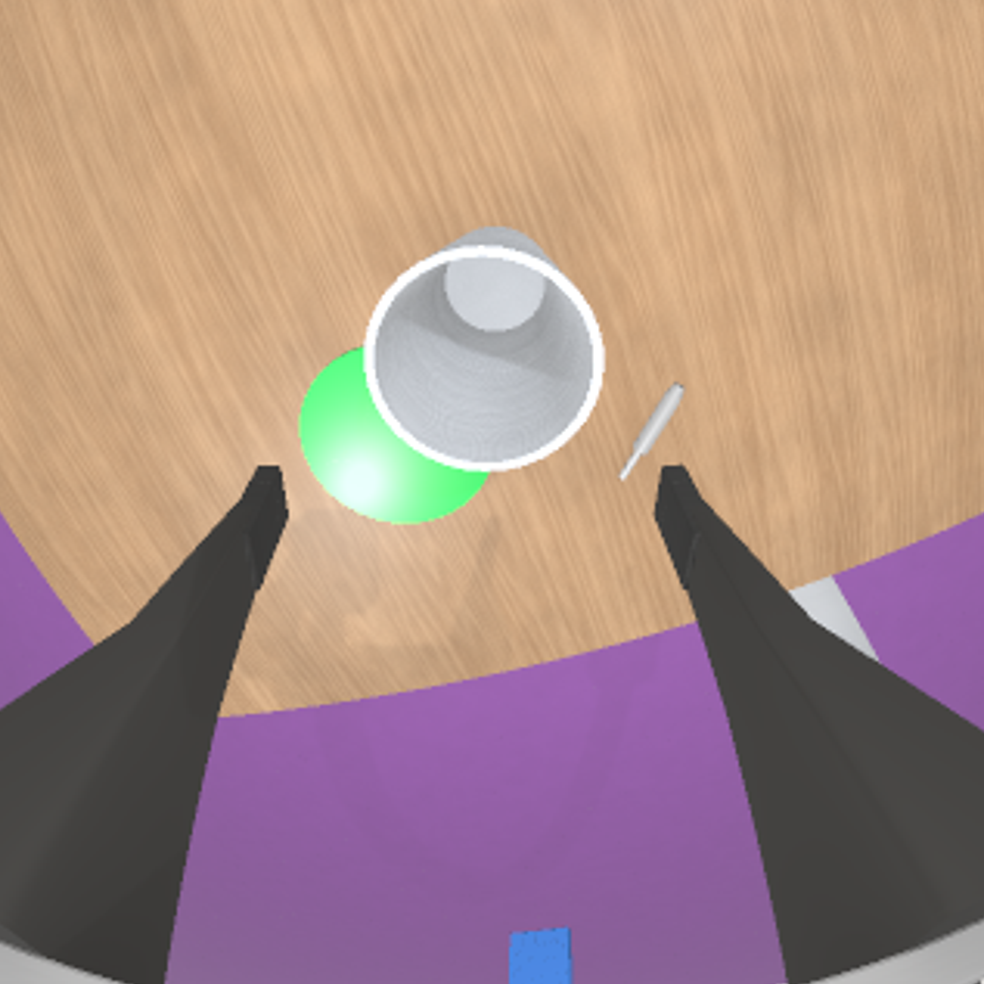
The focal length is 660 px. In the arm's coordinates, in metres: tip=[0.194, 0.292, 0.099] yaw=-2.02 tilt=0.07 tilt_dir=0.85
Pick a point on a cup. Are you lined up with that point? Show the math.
Cup: pixel (485, 355)
Where the gripper would land: (497, 287)
Error right in the picture ≈ -0.003 m
Error up in the picture ≈ -0.023 m
Picture right, in the arm's axes = (cos(yaw), sin(yaw)) = (cos(-2.02), sin(-2.02)) = (-0.434, -0.901)
Picture up, in the arm's axes = (-sin(yaw), cos(yaw)) = (0.901, -0.434)
Move = error right × picture right + error up × picture up = -0.003 × (-0.434, -0.901) + (-0.023) × (0.901, -0.434) = (-0.019, 0.013) m
New position = tip + move = (0.194, 0.292) + (-0.019, 0.013) = (0.175, 0.305) m
Length of the move = √((-0.019)² + 0.013²) = 0.023 m
Lined up (within 0.02 m)? 0.023 ≥ 0.02, so no
